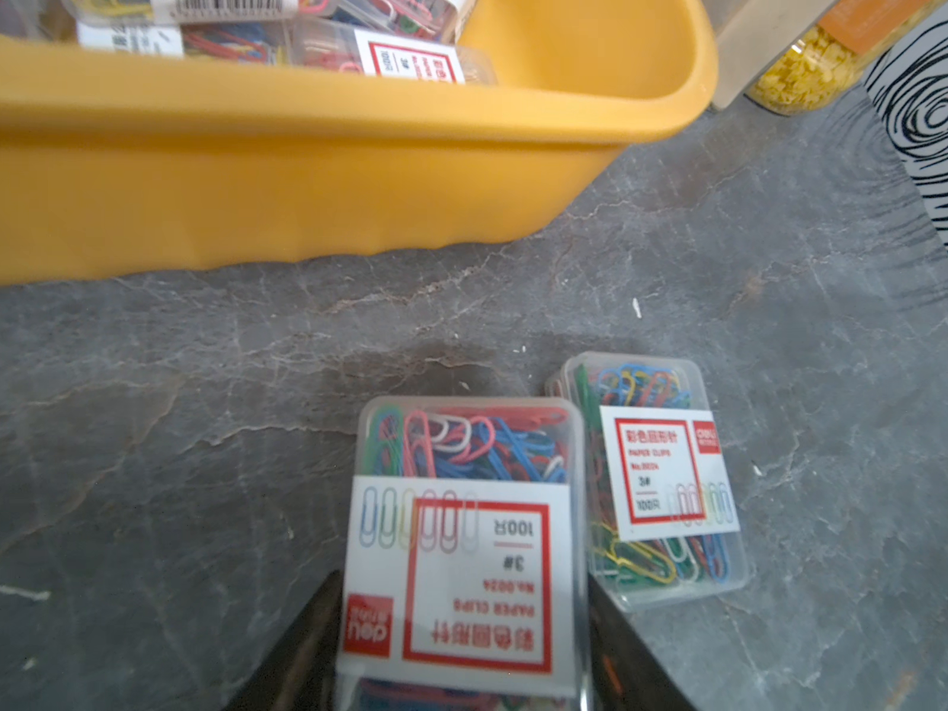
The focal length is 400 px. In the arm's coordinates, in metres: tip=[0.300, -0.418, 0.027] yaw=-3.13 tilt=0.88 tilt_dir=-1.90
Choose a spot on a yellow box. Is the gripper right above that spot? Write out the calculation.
Yellow box: pixel (80, 164)
Going straight down, the gripper lands at: (462, 584)
Error right in the image ≈ -0.076 m
Error up in the image ≈ 0.062 m
Image right, in the arm's axes = (cos(yaw), sin(yaw)) = (cos(-3.13), sin(-3.13)) = (-1.000, -0.012)
Image up, in the arm's axes = (-sin(yaw), cos(yaw)) = (0.012, -1.000)
Move = error right × image right + error up × image up = -0.076 × (-1.000, -0.012) + 0.062 × (0.012, -1.000) = (0.077, -0.061) m
New position = tip + move = (0.300, -0.418) + (0.077, -0.061) = (0.377, -0.479) m
Distance to move = √(0.077² + (-0.061)²) = 0.098 m
Lined up (within 0.02 m)? 0.098 ≥ 0.02, so no
